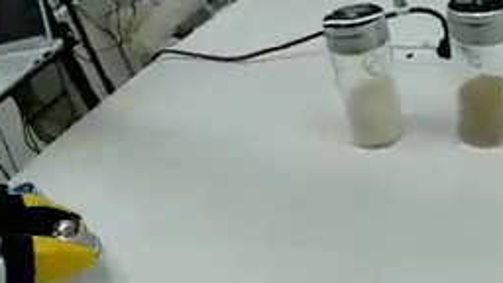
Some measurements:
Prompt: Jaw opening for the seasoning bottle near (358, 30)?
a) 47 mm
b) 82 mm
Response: a)

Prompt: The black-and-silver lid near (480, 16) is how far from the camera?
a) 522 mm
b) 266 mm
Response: b)

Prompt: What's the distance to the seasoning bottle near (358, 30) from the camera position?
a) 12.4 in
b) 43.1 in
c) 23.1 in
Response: a)

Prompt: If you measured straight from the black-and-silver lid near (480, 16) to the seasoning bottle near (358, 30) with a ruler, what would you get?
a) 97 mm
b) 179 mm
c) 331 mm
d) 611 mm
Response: a)

